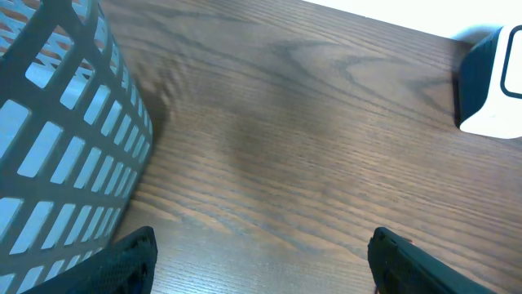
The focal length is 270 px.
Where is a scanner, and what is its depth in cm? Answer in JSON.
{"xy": [497, 90], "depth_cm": 31.1}
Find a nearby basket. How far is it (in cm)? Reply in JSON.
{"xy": [118, 73], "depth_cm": 17.3}
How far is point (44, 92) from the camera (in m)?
0.12
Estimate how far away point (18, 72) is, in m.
0.10
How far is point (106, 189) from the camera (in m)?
0.20
